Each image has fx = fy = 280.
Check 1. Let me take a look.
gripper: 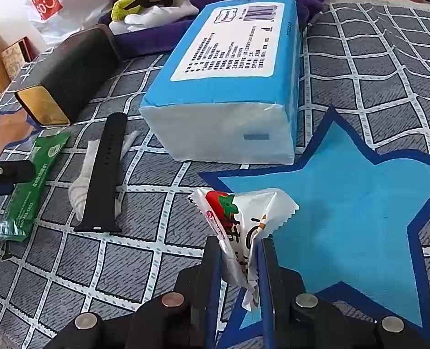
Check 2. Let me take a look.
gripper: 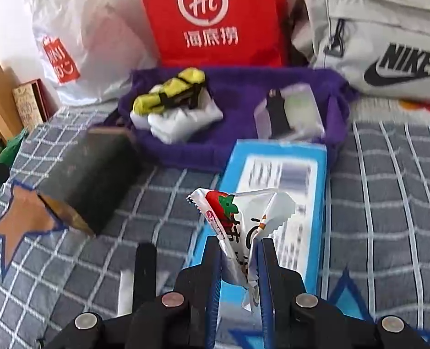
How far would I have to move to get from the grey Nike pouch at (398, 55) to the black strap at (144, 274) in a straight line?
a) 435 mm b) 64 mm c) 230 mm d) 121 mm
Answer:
a
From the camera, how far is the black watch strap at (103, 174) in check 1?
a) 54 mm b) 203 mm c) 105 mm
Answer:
b
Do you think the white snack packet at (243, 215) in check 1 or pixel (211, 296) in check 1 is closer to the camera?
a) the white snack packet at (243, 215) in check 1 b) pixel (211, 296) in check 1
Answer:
b
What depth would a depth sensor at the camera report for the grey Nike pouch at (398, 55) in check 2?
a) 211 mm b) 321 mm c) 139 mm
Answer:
b
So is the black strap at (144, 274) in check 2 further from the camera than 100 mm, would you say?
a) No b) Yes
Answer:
b
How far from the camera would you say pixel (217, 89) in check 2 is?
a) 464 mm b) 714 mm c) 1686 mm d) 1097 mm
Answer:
a
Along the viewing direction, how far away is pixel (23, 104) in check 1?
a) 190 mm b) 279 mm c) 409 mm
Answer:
b
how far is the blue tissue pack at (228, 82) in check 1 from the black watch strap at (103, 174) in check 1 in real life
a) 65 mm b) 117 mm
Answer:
b
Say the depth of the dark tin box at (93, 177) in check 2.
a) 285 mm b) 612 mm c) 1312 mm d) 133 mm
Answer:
a
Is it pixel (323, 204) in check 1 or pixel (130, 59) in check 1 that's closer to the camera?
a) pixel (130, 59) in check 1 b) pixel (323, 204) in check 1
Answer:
b
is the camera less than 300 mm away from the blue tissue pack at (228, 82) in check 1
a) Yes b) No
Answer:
a
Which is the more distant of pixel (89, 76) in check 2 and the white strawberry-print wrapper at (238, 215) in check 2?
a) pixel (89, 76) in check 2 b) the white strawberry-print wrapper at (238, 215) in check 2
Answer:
a
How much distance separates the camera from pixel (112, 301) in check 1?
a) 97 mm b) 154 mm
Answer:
b
